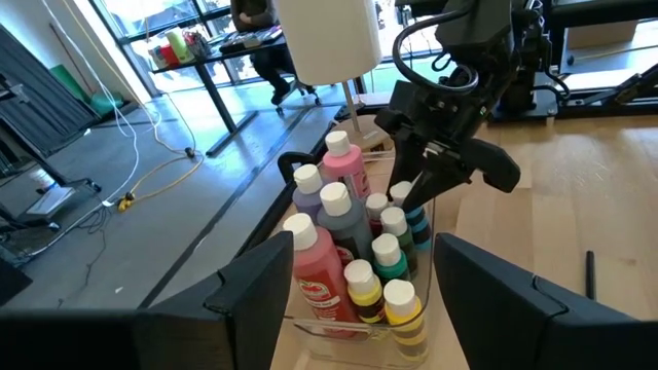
forward reach from the jaw tips to the white cap located at (300, 227) - 17.2 centimetres
fingertips to the pink bottle located at (343, 158) - 31.1 centimetres
the white cap located at (300, 227) offset from gripper (L/R) - Left: 3.9 centimetres
